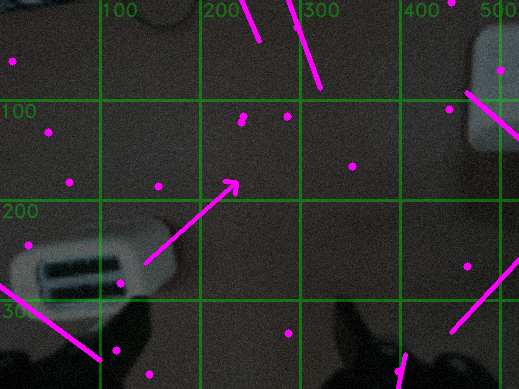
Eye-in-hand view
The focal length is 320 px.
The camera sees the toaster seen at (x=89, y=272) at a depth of 0.52 m.
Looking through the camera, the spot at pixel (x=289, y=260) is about 0.63 m away.
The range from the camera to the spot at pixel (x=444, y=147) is 0.58 m.
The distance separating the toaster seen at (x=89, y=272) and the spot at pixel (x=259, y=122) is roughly 0.40 m.
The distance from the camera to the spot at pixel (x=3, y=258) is 0.66 m.
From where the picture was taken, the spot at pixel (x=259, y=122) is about 0.60 m away.
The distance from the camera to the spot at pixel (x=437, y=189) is 0.59 m.
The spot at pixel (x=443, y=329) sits 0.62 m from the camera.
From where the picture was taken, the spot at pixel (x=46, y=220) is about 0.64 m away.
